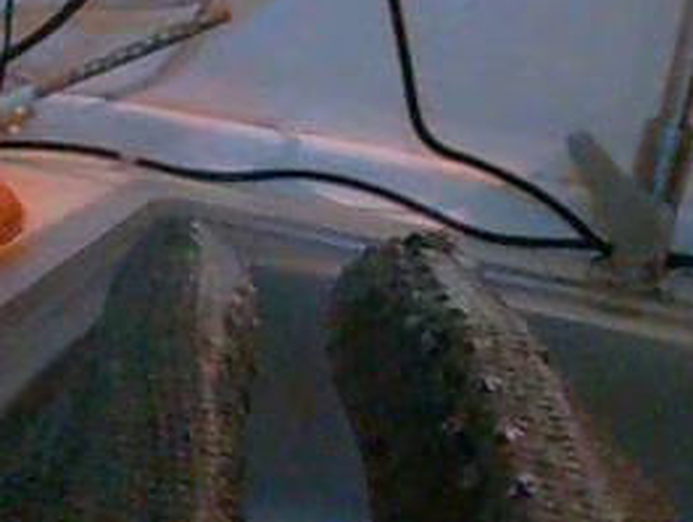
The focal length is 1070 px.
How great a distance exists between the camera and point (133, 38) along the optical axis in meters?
0.63

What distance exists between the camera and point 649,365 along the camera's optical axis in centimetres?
55.5

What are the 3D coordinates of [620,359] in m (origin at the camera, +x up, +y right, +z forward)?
(-0.049, 0.136, 0.556)

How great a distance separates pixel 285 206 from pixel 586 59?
187mm

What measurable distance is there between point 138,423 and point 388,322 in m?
0.03

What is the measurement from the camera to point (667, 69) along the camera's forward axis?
58.8 cm

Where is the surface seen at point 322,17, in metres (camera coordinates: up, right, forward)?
(0.141, -0.015, 0.611)

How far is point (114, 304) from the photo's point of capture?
0.09 m

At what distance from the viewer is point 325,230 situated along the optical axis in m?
0.60

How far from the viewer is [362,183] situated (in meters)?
0.64

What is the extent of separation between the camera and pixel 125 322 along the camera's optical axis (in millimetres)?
83

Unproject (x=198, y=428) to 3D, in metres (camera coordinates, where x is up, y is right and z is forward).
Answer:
(-0.011, -0.010, 0.071)

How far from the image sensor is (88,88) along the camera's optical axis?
649mm

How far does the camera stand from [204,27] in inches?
23.84

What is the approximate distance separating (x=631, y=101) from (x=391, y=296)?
1.763 feet
